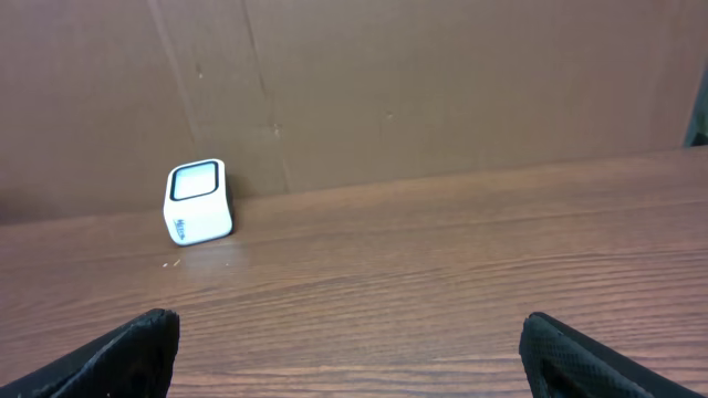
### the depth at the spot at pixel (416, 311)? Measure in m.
0.35

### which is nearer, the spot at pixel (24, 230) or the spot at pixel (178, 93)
spot at pixel (178, 93)

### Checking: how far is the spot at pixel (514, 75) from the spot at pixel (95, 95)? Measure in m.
0.69

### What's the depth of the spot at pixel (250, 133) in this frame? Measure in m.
0.61

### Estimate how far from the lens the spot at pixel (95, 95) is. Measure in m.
0.60

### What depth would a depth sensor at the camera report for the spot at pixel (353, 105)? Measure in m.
0.58

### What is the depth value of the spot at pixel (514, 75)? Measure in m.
0.55

